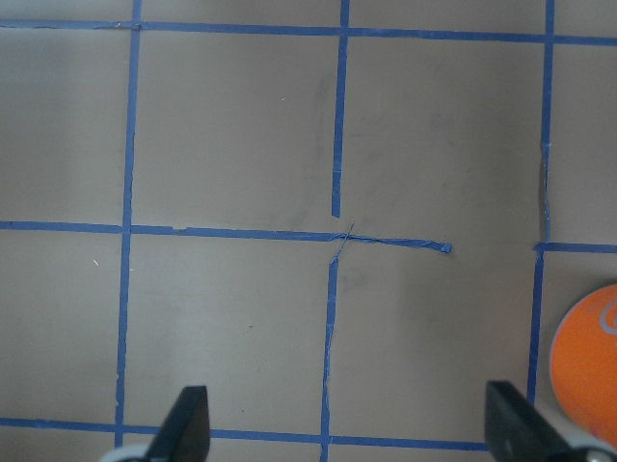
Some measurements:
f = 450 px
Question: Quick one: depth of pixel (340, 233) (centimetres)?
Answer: 52.0 centimetres or so.

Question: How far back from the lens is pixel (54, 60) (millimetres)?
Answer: The camera is 519 millimetres from pixel (54, 60).

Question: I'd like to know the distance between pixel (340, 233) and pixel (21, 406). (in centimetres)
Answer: Close to 43.5 centimetres.

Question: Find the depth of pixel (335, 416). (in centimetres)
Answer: 52.8 centimetres or so.

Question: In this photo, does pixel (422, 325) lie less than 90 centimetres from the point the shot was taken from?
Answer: yes

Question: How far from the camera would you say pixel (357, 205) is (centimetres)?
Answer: Maybe 51.8 centimetres.

